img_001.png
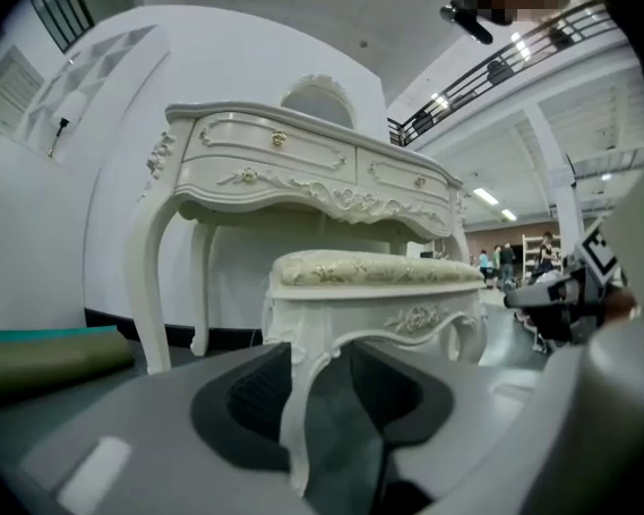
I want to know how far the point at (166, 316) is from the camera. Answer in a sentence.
Relative to the camera, the point at (166, 316) sits at a depth of 56.2 cm.

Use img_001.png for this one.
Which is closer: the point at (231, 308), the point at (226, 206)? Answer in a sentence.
Out of the point at (231, 308) and the point at (226, 206), closest to the camera is the point at (226, 206).

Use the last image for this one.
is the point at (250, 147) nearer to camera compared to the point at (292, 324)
No.

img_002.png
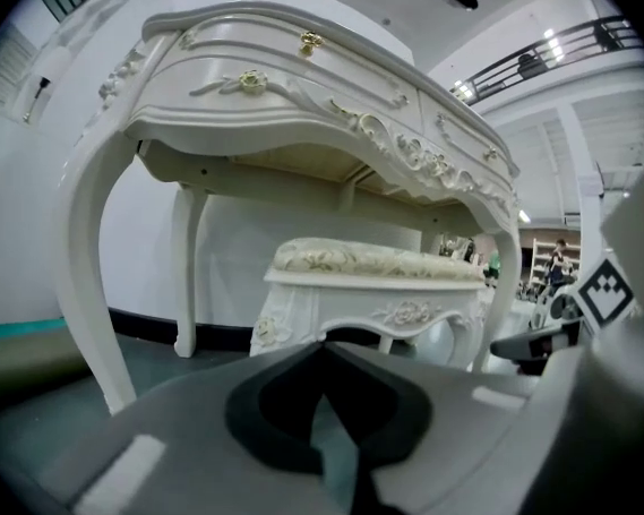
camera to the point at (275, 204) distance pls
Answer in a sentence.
Measured from the camera, the point at (275, 204) is 53.5 cm away.

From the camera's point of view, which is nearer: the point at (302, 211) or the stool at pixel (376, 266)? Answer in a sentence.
Between the point at (302, 211) and the stool at pixel (376, 266), the one more in the foreground is the stool at pixel (376, 266).

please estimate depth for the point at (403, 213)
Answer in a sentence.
From the viewpoint of this photo, the point at (403, 213) is 58.0 cm away.

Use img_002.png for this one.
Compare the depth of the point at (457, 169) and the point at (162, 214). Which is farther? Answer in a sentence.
Of the point at (457, 169) and the point at (162, 214), the one sitting further away is the point at (162, 214).

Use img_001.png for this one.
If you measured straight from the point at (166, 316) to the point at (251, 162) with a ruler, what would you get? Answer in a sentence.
A straight line from the point at (166, 316) to the point at (251, 162) would be 74.6 cm long.

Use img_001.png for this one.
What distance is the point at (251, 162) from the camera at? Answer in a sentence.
The camera sees the point at (251, 162) at a depth of 29.1 cm.

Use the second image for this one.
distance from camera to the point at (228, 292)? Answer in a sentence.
Looking through the camera, the point at (228, 292) is about 52.3 cm away.

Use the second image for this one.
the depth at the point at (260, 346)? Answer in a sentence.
The point at (260, 346) sits 14.2 cm from the camera.

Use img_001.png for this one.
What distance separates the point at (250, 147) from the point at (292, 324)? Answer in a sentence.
The distance separating the point at (250, 147) and the point at (292, 324) is roughly 33.3 cm.

